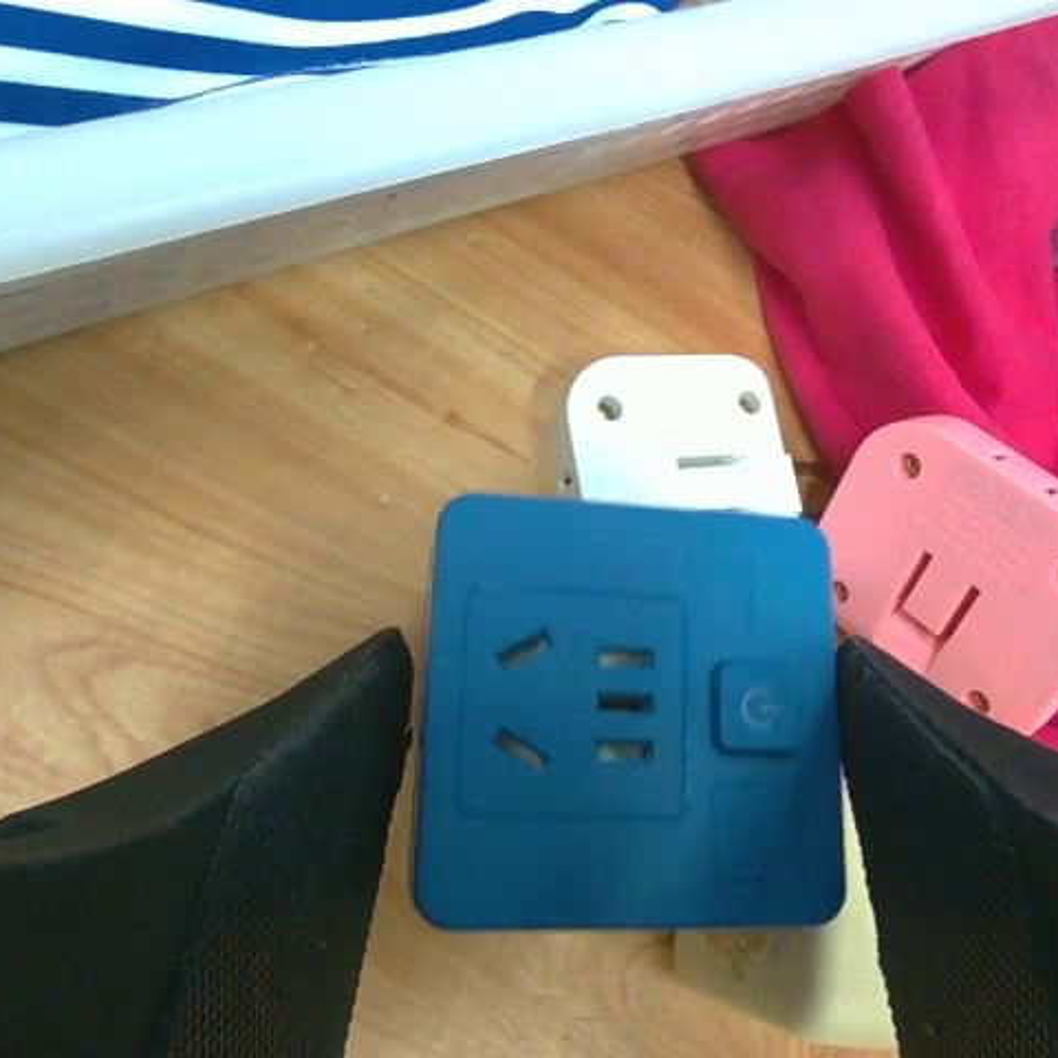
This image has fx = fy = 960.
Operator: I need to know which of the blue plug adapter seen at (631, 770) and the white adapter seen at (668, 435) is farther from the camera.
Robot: white adapter
